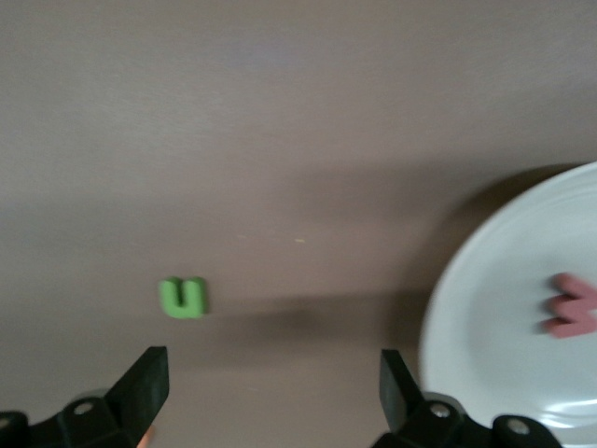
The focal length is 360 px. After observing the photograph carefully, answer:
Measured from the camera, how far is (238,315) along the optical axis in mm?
220

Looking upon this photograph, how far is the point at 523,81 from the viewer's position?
17.9 cm

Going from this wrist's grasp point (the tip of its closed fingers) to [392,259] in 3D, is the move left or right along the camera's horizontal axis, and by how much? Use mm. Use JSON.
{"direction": "right", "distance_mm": 63}

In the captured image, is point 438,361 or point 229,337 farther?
point 229,337

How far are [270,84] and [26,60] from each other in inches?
5.35

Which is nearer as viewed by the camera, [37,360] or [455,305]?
[455,305]

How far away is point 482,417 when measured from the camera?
21.0 cm

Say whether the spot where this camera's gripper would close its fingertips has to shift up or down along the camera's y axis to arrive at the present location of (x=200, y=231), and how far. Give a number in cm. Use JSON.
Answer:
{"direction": "up", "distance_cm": 5.6}

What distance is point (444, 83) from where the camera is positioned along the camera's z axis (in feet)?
0.60

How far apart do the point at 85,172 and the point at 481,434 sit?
0.737 feet

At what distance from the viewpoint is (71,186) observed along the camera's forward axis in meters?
0.21

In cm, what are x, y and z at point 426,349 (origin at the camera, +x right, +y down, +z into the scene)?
(6.6, 6.5, 18.8)

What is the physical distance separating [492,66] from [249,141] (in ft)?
0.42

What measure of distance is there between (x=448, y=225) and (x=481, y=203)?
0.82 inches

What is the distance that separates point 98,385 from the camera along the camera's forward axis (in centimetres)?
23.9

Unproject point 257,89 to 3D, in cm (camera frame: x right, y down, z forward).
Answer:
(-2.3, -7.2, 19.0)

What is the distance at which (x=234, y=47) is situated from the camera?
187 millimetres

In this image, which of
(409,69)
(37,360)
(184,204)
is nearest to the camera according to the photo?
(409,69)

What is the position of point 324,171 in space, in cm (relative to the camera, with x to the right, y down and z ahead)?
(1.3, -2.9, 19.7)

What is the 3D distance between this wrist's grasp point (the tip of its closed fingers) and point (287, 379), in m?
0.07

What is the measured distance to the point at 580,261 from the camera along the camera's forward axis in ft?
0.63

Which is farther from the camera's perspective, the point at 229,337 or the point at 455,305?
the point at 229,337

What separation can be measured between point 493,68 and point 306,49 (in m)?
0.10

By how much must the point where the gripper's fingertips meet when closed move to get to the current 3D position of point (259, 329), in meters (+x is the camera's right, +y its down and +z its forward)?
(-0.014, 0.004, 0.057)

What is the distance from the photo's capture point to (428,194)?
19.5cm

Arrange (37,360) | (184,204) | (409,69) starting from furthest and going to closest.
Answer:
(37,360) → (184,204) → (409,69)

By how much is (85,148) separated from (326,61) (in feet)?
0.47
